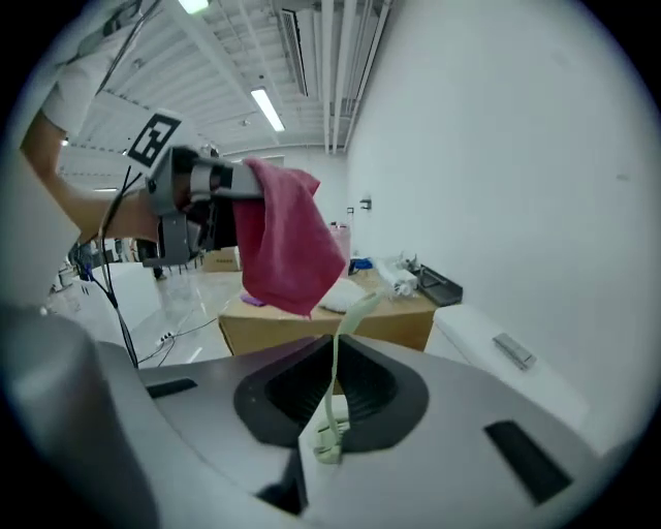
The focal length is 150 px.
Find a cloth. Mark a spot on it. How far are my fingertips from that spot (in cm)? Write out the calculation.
Where the fingertips would meet: pixel (324, 331), depth ≈ 10.7 cm
Cloth: pixel (292, 259), depth ≈ 14.9 cm
Forward = object depth - fingertip depth = 14.9 - 10.7 = 4.2 cm
Right of the fingertips ≈ -3.4 cm
Down from the fingertips ≈ -5.2 cm
Straight-line distance = √(forward² + right² + down²) = √(4.2² + (-3.4)² + (-5.2)²) = 7.5 cm
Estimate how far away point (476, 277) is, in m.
0.380
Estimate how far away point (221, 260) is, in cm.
244.8
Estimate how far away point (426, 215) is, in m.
0.646
